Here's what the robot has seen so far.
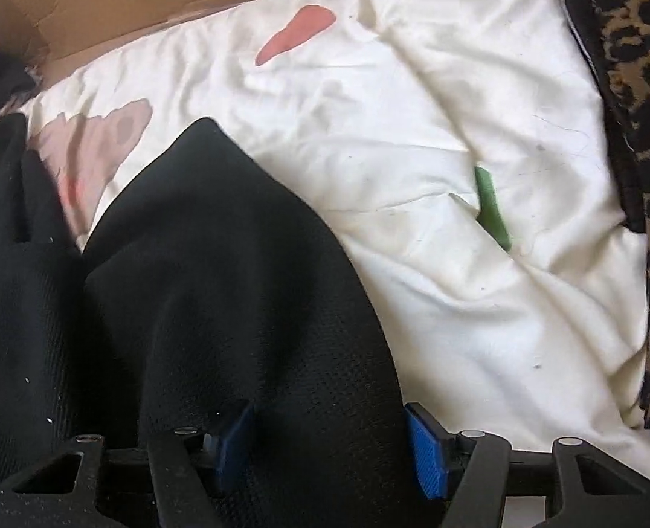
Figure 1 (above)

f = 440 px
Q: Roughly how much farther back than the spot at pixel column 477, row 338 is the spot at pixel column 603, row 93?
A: 28 mm
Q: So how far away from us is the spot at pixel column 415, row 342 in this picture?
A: 169 mm
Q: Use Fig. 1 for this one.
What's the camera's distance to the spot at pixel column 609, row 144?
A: 179 mm
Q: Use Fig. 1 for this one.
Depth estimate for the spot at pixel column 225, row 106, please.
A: 305 mm
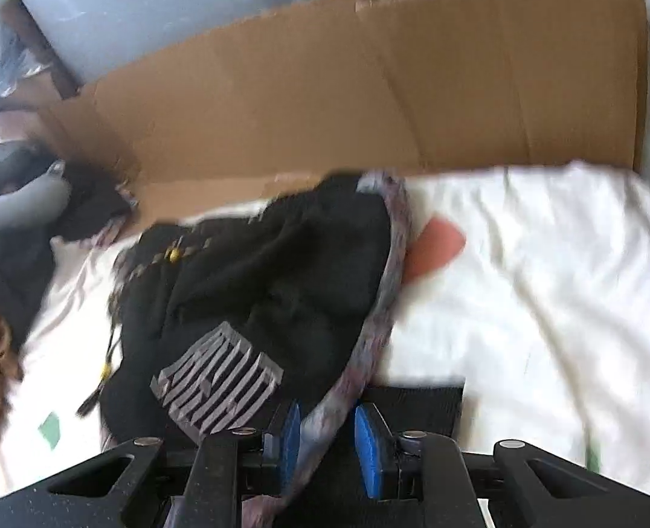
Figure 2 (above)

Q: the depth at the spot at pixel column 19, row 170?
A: 724 mm
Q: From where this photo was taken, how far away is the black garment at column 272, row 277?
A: 386 mm
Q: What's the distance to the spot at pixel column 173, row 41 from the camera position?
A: 529 mm
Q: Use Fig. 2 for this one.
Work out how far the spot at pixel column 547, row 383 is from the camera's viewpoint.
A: 278 mm
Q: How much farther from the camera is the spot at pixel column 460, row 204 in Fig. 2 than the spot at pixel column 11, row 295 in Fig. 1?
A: 224 mm
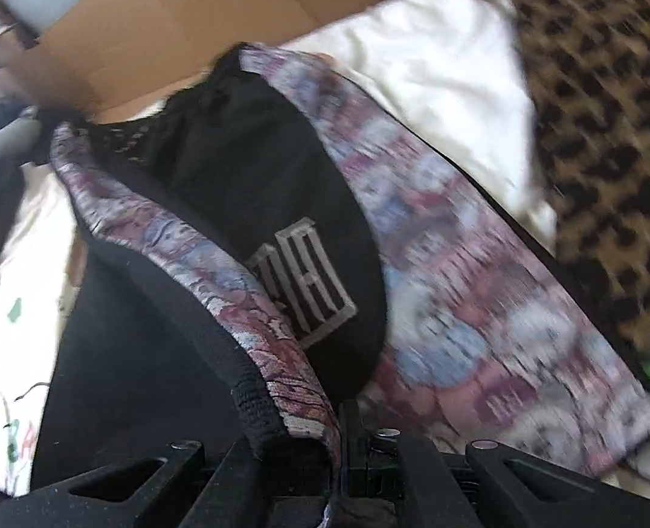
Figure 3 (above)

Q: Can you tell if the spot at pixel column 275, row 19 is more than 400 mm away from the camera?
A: Yes
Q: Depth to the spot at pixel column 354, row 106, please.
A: 337 mm
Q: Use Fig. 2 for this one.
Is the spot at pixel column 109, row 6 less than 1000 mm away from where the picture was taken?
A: Yes
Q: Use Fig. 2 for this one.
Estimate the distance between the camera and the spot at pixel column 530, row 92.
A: 346 mm
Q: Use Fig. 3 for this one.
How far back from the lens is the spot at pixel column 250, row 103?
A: 397 mm
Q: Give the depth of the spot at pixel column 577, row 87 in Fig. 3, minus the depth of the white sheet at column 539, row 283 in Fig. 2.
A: -143 mm
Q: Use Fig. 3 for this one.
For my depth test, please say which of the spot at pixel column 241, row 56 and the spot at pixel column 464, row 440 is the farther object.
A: The spot at pixel column 241, row 56
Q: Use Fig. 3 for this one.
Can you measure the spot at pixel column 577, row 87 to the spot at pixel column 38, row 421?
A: 485 mm
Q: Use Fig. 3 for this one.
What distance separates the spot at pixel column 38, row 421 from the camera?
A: 340 mm
